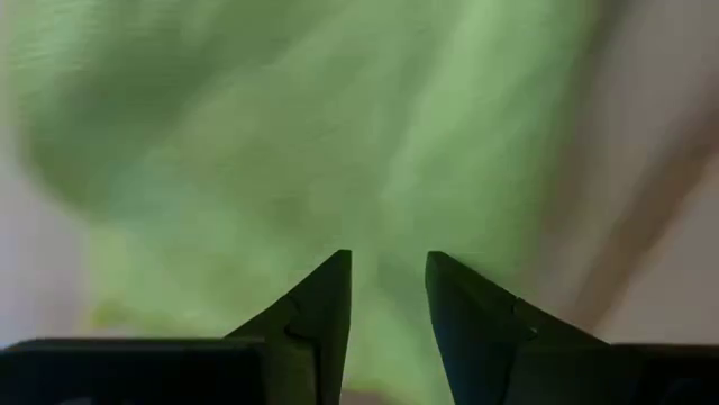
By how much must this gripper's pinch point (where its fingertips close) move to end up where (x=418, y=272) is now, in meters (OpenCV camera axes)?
(0.008, 0.002, 0.006)

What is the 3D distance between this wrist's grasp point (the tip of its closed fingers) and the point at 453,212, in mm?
24

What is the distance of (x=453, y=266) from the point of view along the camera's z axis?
3.65 inches

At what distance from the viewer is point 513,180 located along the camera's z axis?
0.335 ft

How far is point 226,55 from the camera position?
3.85 inches

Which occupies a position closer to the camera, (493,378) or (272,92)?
(493,378)

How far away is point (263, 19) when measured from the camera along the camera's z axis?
0.094 meters

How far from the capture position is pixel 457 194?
10.5 centimetres

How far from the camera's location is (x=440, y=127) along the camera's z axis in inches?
3.91

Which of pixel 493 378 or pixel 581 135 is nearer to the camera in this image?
pixel 493 378

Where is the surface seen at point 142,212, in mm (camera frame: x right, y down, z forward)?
(-72, 2, 118)

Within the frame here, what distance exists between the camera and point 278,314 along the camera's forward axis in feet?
0.220

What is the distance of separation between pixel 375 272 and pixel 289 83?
6.3 cm

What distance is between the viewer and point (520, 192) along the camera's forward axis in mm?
103

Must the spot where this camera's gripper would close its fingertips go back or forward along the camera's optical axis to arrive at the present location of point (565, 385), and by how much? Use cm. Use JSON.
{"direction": "back", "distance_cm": 6.2}

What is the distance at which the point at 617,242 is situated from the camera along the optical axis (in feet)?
0.336

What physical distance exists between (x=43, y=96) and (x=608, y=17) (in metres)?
0.155

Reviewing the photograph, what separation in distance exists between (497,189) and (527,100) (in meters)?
0.025

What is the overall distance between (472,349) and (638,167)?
66 mm

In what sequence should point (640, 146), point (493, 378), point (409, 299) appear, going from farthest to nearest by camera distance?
point (409, 299)
point (640, 146)
point (493, 378)

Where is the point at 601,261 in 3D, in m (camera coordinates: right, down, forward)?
(0.071, 0.016, 0.107)

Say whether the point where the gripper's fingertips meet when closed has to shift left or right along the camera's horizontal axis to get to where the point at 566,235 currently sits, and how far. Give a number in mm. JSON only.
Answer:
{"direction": "right", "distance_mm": 50}

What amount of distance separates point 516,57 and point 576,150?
0.030 metres

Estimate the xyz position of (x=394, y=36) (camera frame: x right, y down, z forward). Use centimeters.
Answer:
(0.8, -4.3, 9.2)

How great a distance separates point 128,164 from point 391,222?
3.29 inches

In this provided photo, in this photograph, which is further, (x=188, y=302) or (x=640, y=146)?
(x=188, y=302)

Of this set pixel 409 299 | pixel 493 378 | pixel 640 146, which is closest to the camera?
pixel 493 378
